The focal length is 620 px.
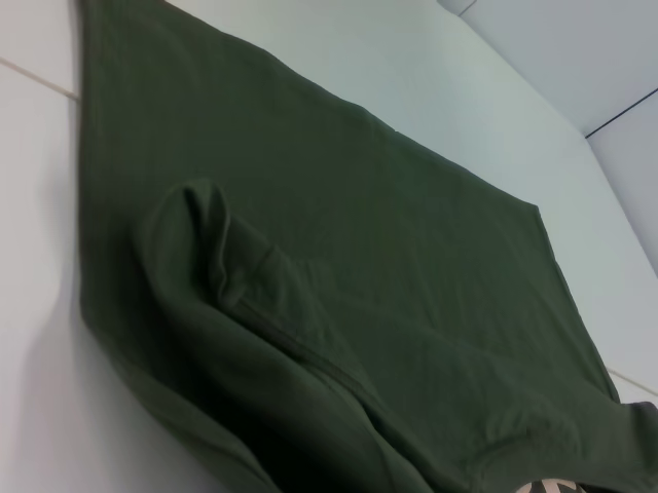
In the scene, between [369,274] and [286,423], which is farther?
[369,274]

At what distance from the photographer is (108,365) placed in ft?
0.780

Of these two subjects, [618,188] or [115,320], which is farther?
[618,188]

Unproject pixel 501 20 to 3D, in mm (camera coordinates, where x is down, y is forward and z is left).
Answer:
(-343, 936, -265)

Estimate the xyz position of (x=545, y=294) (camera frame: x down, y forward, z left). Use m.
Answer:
(0.040, 0.575, -0.204)

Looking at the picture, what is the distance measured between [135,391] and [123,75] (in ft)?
0.567

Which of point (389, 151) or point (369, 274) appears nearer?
point (369, 274)

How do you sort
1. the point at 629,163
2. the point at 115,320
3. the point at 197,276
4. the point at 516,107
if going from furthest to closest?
the point at 629,163 > the point at 516,107 > the point at 197,276 > the point at 115,320

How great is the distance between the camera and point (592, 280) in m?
0.719

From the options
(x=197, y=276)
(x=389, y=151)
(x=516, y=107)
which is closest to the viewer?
(x=197, y=276)

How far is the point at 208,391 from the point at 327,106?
272mm

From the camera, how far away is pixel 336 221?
1.296 feet

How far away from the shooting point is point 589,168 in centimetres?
101.7

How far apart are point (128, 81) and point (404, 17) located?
489 millimetres

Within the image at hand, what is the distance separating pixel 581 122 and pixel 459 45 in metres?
0.391

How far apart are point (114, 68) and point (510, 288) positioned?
35.8cm

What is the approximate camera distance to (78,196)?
0.886 ft

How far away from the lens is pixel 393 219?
1.471 ft

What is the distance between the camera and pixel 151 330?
254 millimetres

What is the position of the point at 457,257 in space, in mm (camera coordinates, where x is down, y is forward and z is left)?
(5, 488, -105)

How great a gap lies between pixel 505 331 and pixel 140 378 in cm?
32.1

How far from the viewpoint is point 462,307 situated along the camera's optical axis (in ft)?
1.482

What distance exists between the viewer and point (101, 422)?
0.224 metres
